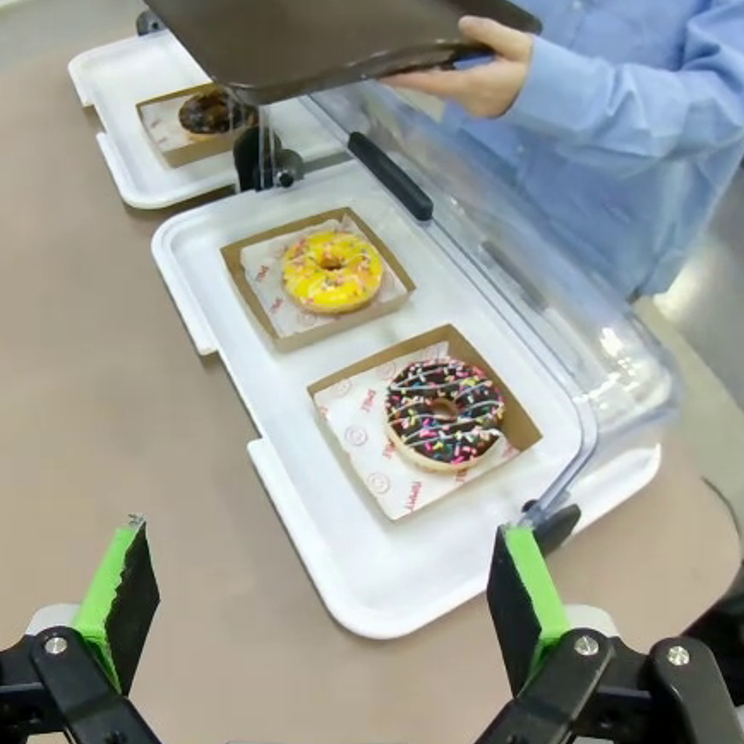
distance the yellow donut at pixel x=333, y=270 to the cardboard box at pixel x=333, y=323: 5.7cm
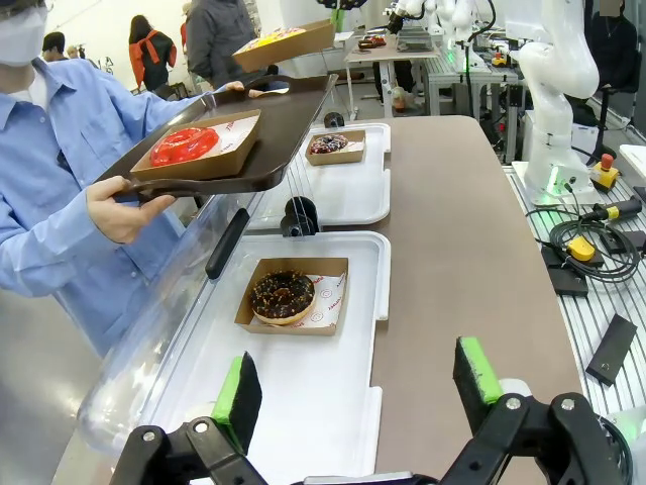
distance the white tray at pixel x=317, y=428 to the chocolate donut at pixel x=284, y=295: 19.9cm
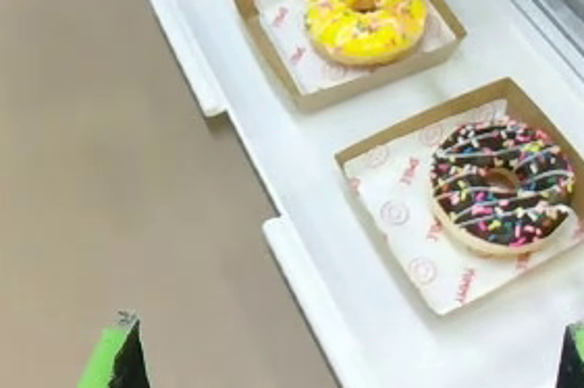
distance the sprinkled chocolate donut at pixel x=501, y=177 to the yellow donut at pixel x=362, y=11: 17.8cm
